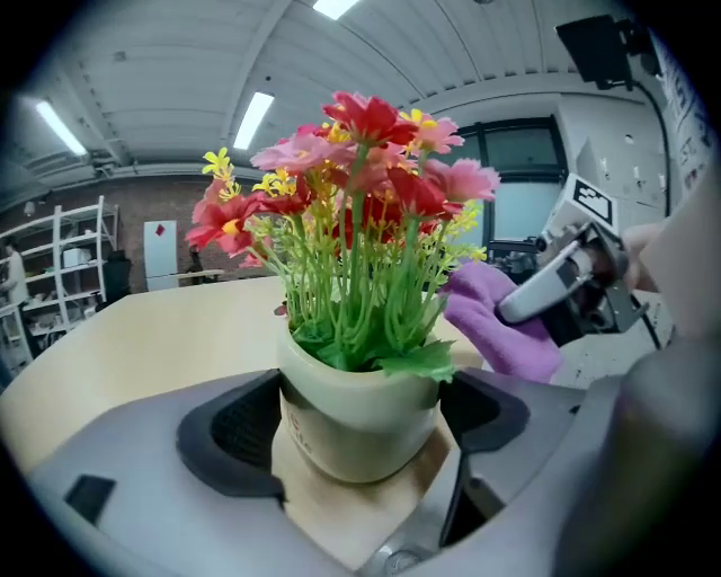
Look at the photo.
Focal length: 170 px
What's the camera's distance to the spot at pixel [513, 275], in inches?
65.6

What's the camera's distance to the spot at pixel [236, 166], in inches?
100.7

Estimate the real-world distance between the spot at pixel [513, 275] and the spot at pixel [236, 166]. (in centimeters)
504.9

